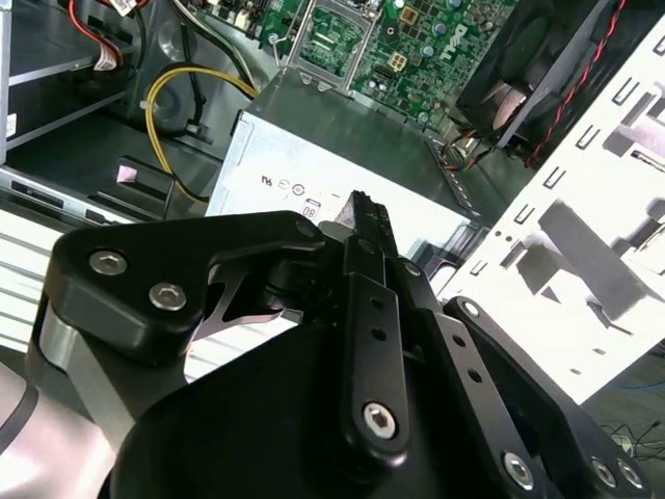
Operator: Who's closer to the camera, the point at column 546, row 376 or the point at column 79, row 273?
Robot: The point at column 79, row 273
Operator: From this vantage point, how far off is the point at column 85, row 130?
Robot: 30.8 cm
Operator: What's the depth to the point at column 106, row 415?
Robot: 7.0 cm
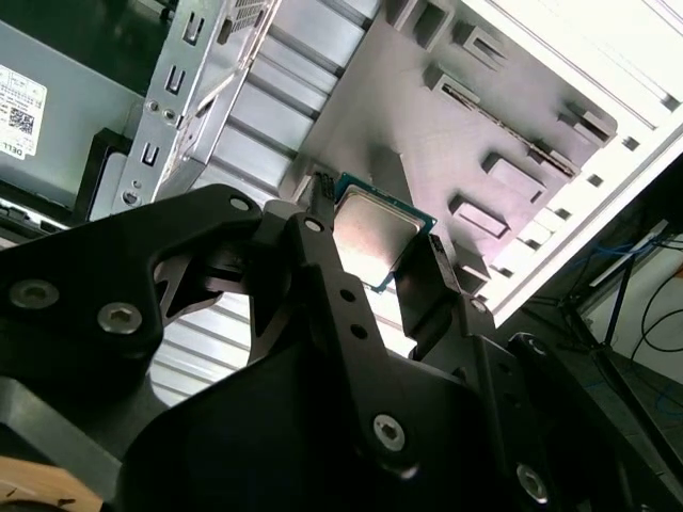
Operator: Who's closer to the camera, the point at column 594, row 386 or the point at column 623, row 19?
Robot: The point at column 623, row 19
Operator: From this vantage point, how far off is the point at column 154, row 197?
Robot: 20.6 cm
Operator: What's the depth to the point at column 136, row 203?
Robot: 20.7 cm
